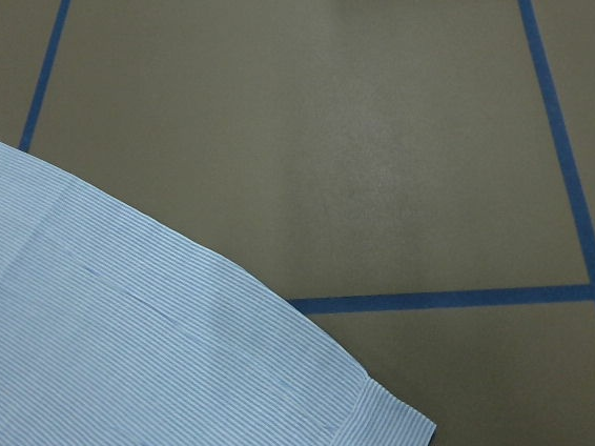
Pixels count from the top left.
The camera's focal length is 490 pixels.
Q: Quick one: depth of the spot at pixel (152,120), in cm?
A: approximately 38.2 cm
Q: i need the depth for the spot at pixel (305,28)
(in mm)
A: approximately 396 mm
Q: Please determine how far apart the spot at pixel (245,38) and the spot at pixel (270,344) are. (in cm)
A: approximately 25.0 cm
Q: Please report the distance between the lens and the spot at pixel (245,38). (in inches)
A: approximately 15.8 in
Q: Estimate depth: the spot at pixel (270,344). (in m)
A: approximately 0.298 m
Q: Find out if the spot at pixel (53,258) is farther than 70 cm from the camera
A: no
